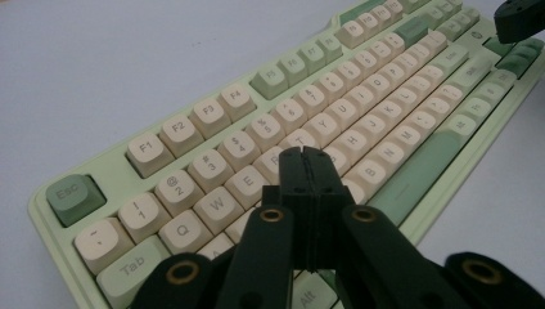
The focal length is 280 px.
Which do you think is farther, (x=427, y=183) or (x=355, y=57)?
(x=355, y=57)

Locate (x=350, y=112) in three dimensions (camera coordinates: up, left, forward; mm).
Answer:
(26, -49, 172)

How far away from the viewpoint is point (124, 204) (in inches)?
4.84

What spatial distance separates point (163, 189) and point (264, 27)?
0.202 metres

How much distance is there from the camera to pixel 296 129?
0.546ft

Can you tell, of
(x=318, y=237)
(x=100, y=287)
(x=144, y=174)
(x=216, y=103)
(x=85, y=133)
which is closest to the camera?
(x=318, y=237)

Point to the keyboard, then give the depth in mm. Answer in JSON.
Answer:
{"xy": [397, 97], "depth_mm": 185}

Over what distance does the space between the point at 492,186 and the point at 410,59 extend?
103mm

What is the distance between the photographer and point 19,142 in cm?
17.9

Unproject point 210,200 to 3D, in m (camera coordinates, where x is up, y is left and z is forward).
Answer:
(-0.022, 0.029, 0.134)

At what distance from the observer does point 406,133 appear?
0.167 metres

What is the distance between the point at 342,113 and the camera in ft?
0.561

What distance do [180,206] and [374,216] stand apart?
92 millimetres

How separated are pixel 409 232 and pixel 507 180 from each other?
0.102m

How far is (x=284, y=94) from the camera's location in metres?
0.182

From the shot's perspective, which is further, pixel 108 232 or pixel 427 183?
pixel 427 183

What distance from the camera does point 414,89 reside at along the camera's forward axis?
0.626 feet

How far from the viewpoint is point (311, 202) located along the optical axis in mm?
74
